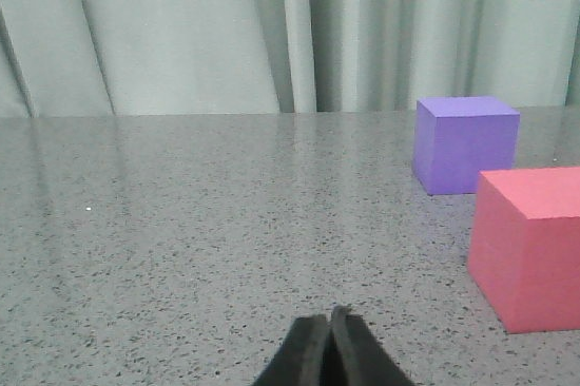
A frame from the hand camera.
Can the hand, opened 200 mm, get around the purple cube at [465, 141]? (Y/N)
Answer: Y
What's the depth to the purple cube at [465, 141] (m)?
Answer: 0.372 m
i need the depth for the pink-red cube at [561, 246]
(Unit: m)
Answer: 0.222 m
